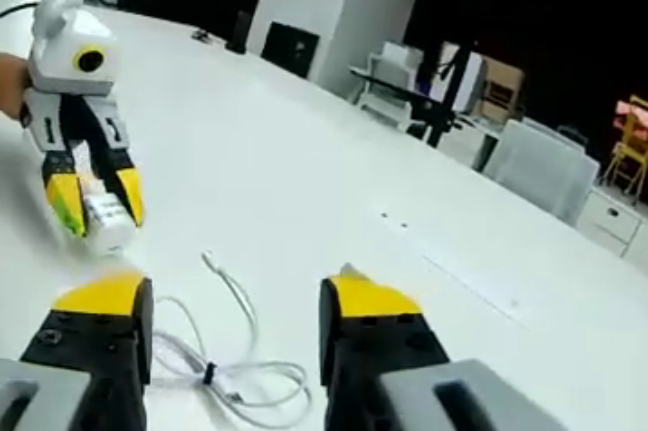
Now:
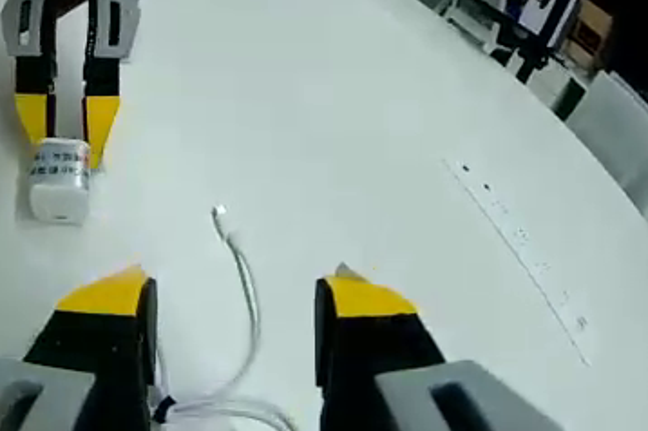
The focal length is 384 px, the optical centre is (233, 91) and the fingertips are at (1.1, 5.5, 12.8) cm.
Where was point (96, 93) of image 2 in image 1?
[122, 168]
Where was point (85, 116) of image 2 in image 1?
[119, 184]
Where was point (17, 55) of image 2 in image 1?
[47, 150]
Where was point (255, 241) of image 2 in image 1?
[242, 272]
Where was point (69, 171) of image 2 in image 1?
[119, 213]
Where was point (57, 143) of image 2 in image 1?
[102, 197]
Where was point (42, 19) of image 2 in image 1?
[60, 127]
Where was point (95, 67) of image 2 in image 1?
[111, 154]
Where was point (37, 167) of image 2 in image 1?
[93, 214]
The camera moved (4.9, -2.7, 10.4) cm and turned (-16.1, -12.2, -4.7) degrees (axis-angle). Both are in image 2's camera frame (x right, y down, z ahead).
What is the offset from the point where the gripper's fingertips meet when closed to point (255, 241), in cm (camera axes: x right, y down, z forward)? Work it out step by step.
Same point in image 1: (242, 272)
Lens distortion: too large to triangulate
Depth ~ 22.7 cm
Right of the camera ~ 1.4 cm
Down from the camera ~ 9.4 cm
From the fingertips = (right, down, depth) - fingertips = (1.4, 9.4, 22.7) - (1.1, 5.5, 12.8) = (0.3, 3.9, 9.9) cm
Between the fingers? no
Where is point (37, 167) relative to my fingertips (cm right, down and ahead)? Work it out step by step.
Same point in image 1: (93, 214)
Lens distortion: noticeable, but triangulation still works here
Without the rotation = (93, 214) rotated by (16.1, 12.2, 4.7) degrees = (180, 91)
Disparity in x = 180 - 37 = 143 px
Pixels from centre = 180 - 233 = -53 px
Depth = (focal length * move right - pixels from centre * move ahead) / disparity = (384 * 4.9 - (-53) * 10.4) / 143 = (1881.6 - (-551.2)) / 143 = 2432.8 / 143 = 17.0 cm
Right of the camera ~ -9.7 cm
Down from the camera ~ 3.8 cm
From the fingertips = (right, down, depth) - fingertips = (-9.7, 3.8, 17.0) - (1.1, 5.5, 12.8) = (-10.8, -1.7, 4.2) cm
Between the fingers? no
